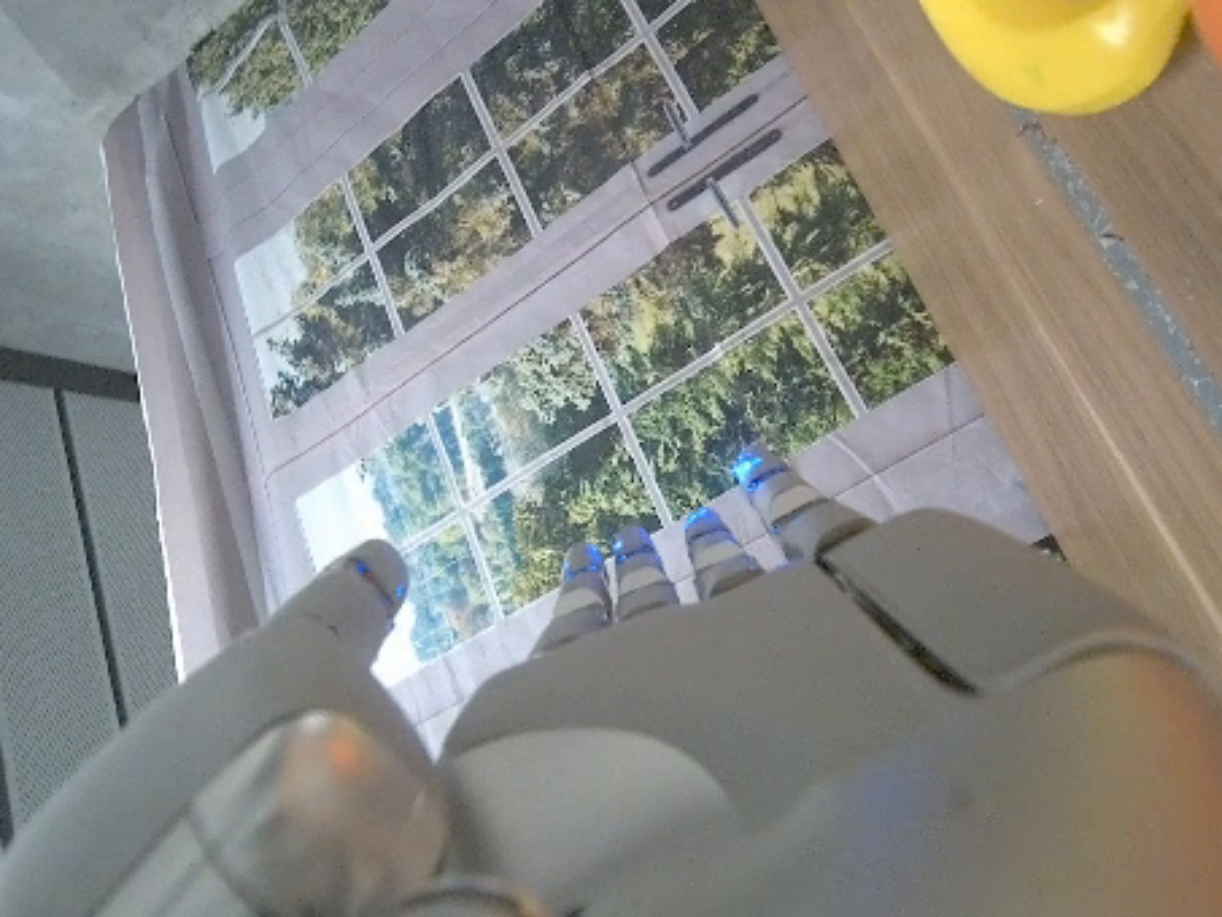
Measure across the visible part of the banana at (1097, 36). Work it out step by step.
True span: about 8.2 cm
Opposite edges: (940, 36), (1182, 36)
Span in pixels = 1182 - 940 = 242 px
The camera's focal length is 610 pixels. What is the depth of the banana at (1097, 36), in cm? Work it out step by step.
Depth = focal length * true span / span in pixels = 610 * 8.2 / 242 = 20.7 cm
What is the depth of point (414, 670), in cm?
63.3
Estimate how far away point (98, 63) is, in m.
0.913
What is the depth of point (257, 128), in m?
0.837
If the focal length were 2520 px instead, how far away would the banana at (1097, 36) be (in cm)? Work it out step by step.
Depth = focal length * true span / span in pixels = 2520 * 8.2 / 242 = 85.4 cm
